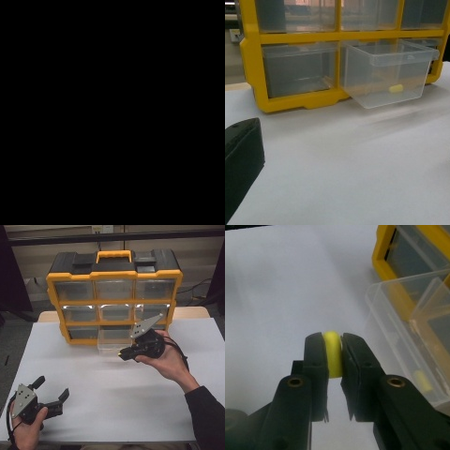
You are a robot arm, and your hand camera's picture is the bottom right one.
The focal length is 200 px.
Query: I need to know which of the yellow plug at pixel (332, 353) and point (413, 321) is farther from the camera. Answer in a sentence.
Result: Between the yellow plug at pixel (332, 353) and point (413, 321), the object deeper in the scene is point (413, 321).
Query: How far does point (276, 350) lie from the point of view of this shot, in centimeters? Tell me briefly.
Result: The distance from the camera to point (276, 350) is 26.4 centimeters.
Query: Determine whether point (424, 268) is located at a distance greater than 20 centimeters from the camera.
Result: yes
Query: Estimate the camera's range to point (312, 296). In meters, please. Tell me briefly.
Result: Point (312, 296) sits 0.319 meters from the camera.
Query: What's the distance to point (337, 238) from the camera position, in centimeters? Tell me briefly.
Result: The z-distance from the camera to point (337, 238) is 40.5 centimeters.
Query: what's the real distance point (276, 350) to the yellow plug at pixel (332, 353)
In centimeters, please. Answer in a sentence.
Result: The estimated distance from the yellow plug at pixel (332, 353) to point (276, 350) is 19.0 centimeters.
